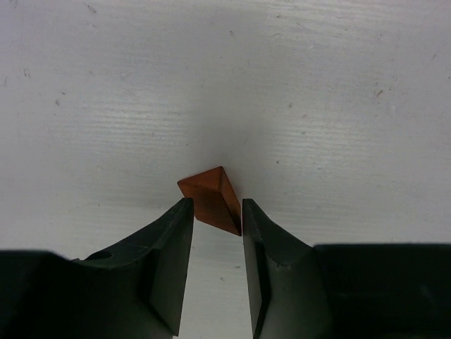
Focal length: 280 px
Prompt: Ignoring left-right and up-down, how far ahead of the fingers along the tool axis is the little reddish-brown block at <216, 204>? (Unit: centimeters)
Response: 0.7 centimeters.

